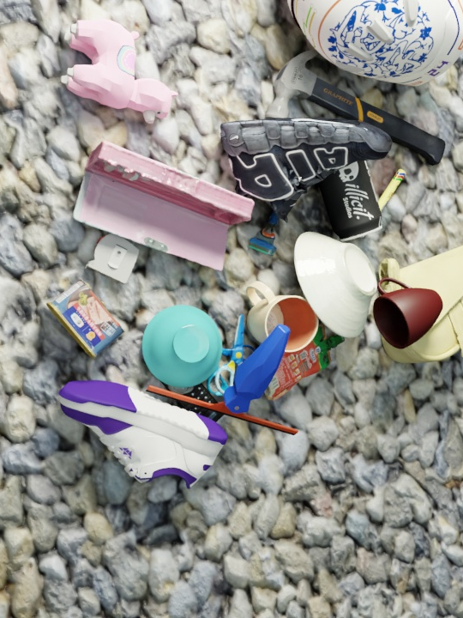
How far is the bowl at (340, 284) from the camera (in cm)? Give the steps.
Opposite edges: (336, 239), (336, 334)
Real span ≈ 14.3 cm
Span in the image = 334 - 239 = 95 px
Focal length ≈ 790 px
Distance = focal length × real span / span in the image = 790 × 14.3 / 95 = 118.9 cm
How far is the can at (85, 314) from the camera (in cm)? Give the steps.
Opposite edges: (63, 291), (109, 345)
Real span ≈ 9.7 cm
Span in the image = √((109 - 63)² + (345 - 291)²) = 71 px
Distance = focal length × real span / span in the image = 790 × 9.7 / 71 = 107.9 cm
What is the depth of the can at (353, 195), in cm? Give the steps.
Opposite edges: (340, 168), (361, 237)
Real span ≈ 11.2 cm
Span in the image = √((361 - 340)² + (237 - 168)²) = 72 px
Distance = focal length × real span / span in the image = 790 × 11.2 / 72 = 122.9 cm
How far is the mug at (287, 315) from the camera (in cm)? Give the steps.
Opposite edges: (245, 294), (318, 321)
Real span ≈ 11.6 cm
Span in the image = √((318 - 245)² + (321 - 294)²) = 78 px
Distance = focal length × real span / span in the image = 790 × 11.6 / 78 = 117.5 cm
